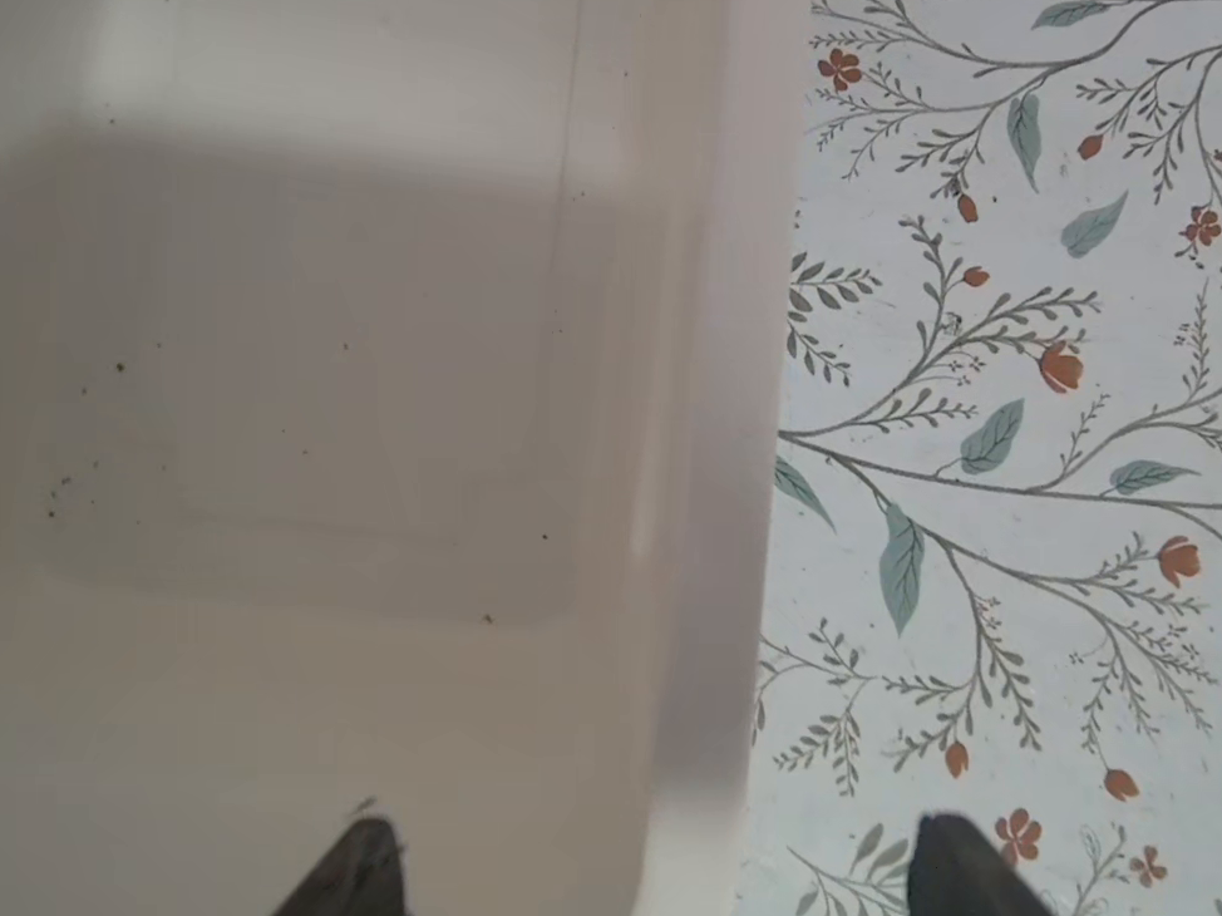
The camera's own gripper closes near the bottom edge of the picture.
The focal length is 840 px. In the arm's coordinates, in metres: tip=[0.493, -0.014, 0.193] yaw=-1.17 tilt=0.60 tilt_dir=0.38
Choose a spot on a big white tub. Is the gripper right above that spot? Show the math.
Big white tub: at (166, 34)
Going straight down, the gripper lands at: (659, 806)
Error right in the picture ≈ -0.171 m
Error up in the picture ≈ 0.192 m
Picture right, in the arm's axes = (cos(yaw), sin(yaw)) = (cos(-1.17), sin(-1.17)) = (0.390, -0.921)
Picture up, in the arm's axes = (-sin(yaw), cos(yaw)) = (0.921, 0.390)
Move = error right * picture right + error up * picture up = -0.171 * (0.390, -0.921) + 0.192 * (0.921, 0.390) = (0.110, 0.232) m
New position = tip + move = (0.493, -0.014) + (0.110, 0.232) = (0.603, 0.218) m
Distance to move = sqrt(0.110^2 + 0.232^2) = 0.257 m
Lined up (within 0.02 m)? 0.257 >= 0.02, so no
